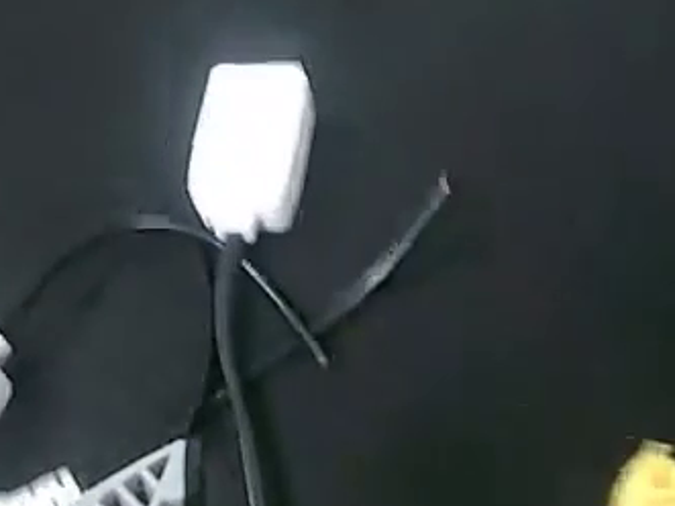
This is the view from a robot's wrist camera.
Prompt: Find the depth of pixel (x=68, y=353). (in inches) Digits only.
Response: 9.3

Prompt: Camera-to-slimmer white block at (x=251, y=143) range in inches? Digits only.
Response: 9.7

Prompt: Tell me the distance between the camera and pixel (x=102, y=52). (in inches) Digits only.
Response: 11.1

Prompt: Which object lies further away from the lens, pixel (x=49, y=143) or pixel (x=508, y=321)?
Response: pixel (x=49, y=143)

